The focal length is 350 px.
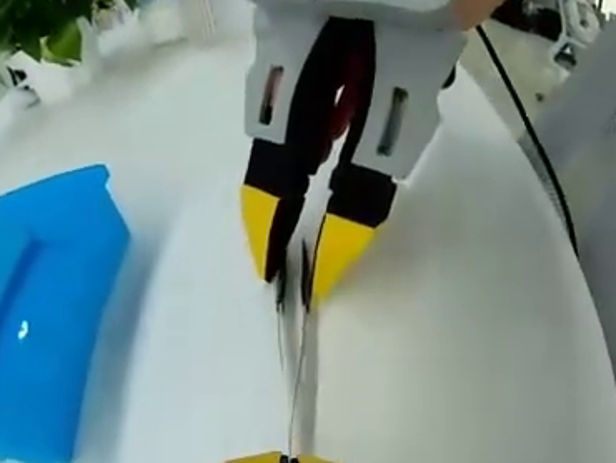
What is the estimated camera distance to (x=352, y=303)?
16.8 centimetres

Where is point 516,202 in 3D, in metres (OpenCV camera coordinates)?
(0.143, -0.025, 0.211)

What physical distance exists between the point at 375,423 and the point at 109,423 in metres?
0.125

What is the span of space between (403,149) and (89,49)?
0.580 meters

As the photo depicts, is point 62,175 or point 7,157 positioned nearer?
point 62,175

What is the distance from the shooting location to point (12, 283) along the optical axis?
19.0 cm

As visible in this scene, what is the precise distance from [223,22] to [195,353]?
0.525m

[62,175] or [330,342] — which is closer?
[330,342]

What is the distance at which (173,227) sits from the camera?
0.703 ft

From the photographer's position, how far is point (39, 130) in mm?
392

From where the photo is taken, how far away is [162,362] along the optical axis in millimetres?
151

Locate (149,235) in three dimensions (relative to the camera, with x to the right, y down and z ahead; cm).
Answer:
(-10.2, 0.0, 21.2)

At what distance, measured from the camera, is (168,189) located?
0.794 ft

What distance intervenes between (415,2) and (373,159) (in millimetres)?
61

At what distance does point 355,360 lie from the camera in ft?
0.485

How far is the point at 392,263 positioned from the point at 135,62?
57.6 cm

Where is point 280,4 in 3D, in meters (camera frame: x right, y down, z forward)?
(-0.010, -0.095, 0.124)

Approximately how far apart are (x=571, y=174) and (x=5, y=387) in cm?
41.6

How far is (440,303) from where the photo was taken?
6.47 inches

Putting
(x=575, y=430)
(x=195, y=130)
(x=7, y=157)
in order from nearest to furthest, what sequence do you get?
(x=575, y=430)
(x=195, y=130)
(x=7, y=157)

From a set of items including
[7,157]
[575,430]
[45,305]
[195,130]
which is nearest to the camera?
[575,430]

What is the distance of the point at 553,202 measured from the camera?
212mm

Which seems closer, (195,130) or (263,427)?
(263,427)
